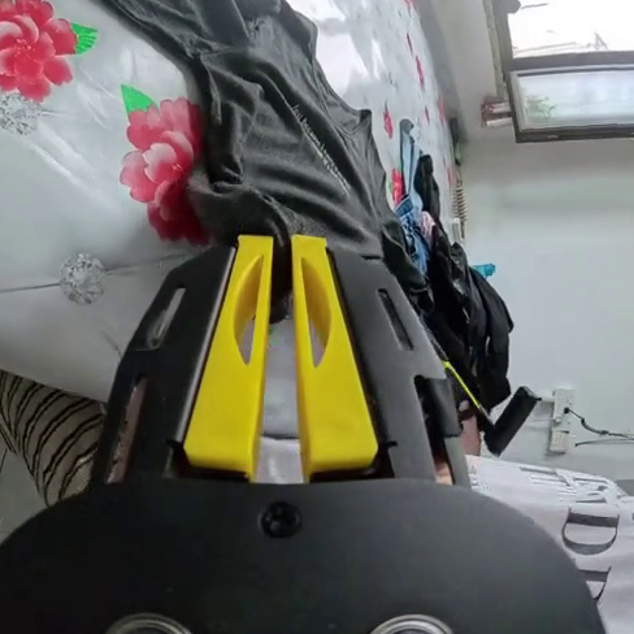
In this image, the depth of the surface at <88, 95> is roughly 189 millimeters.
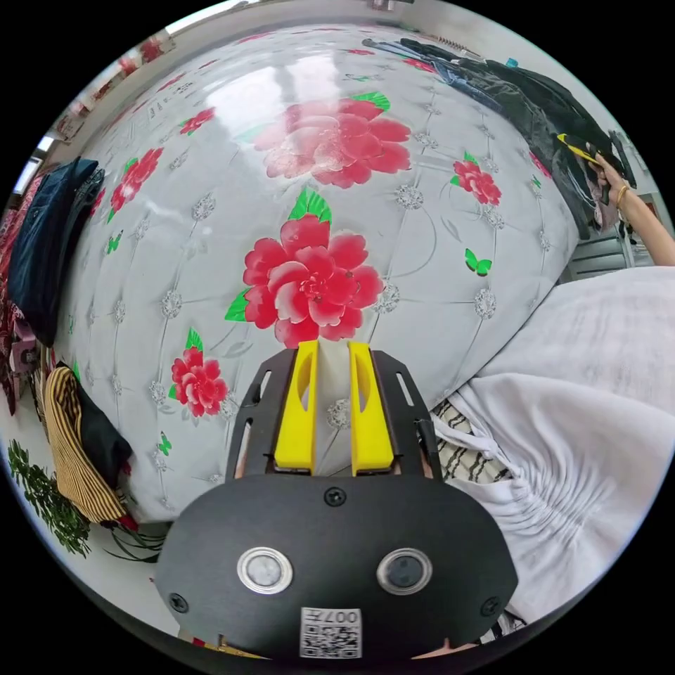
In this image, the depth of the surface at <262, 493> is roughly 45 millimeters.
